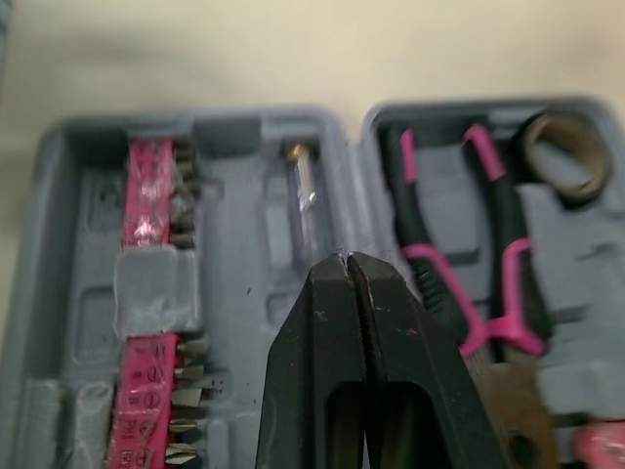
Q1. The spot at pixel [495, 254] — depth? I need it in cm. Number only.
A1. 14.8

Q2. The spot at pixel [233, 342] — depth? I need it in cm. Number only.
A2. 13.2

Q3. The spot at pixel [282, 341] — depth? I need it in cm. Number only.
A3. 6.6

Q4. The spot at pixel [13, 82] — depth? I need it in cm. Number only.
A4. 18.3

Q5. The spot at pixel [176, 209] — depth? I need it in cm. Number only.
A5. 14.6

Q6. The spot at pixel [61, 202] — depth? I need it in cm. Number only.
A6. 14.7

